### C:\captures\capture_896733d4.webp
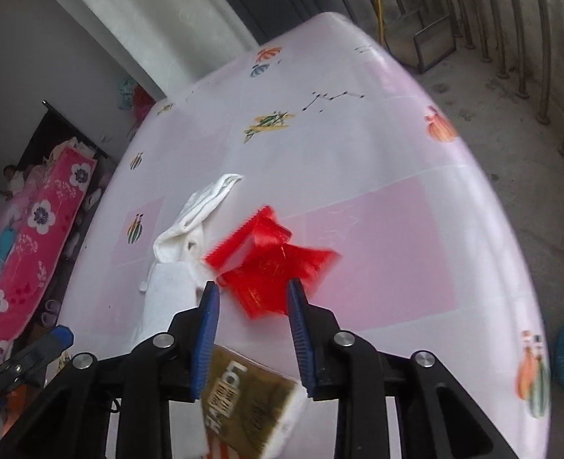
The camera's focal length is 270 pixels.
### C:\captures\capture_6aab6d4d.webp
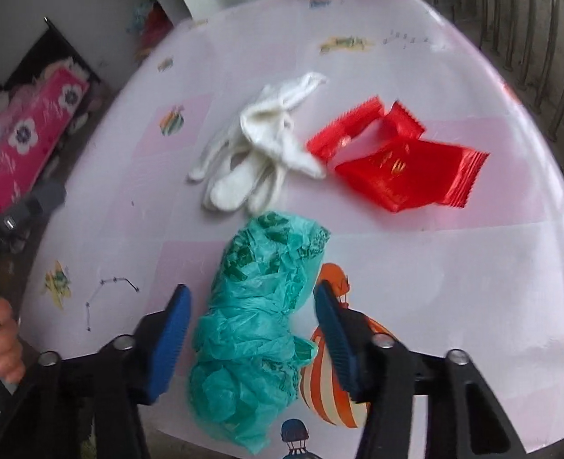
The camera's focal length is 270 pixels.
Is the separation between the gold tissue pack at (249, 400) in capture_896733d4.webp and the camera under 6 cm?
No.
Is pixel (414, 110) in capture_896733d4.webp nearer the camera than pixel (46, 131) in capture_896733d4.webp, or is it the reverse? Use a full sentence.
Of pixel (414, 110) in capture_896733d4.webp and pixel (46, 131) in capture_896733d4.webp, the one in front from the camera's view is pixel (414, 110) in capture_896733d4.webp.
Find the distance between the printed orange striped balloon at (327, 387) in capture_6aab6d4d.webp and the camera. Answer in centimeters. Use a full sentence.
The z-distance from the camera to the printed orange striped balloon at (327, 387) in capture_6aab6d4d.webp is 12.8 cm.
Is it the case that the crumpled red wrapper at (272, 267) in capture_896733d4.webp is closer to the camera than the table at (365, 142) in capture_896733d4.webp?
Yes.
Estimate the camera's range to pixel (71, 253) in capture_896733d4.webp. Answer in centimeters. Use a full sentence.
The camera sees pixel (71, 253) in capture_896733d4.webp at a depth of 174.7 cm.
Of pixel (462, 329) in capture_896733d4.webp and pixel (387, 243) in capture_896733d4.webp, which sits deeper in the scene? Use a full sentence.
When pixel (462, 329) in capture_896733d4.webp and pixel (387, 243) in capture_896733d4.webp are compared by camera distance, the farther is pixel (387, 243) in capture_896733d4.webp.
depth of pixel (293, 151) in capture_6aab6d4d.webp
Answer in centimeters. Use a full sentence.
From where the picture was taken, pixel (293, 151) in capture_6aab6d4d.webp is about 17.8 cm away.
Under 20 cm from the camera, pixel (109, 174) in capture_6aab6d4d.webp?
No.
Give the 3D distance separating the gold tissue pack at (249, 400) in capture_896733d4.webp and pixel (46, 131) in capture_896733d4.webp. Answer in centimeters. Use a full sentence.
The Euclidean distance from the gold tissue pack at (249, 400) in capture_896733d4.webp to pixel (46, 131) in capture_896733d4.webp measures 286.0 cm.
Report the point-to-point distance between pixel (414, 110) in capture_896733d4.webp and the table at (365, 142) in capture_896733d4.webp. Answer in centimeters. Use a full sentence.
The distance from pixel (414, 110) in capture_896733d4.webp to the table at (365, 142) in capture_896733d4.webp is 6.1 cm.
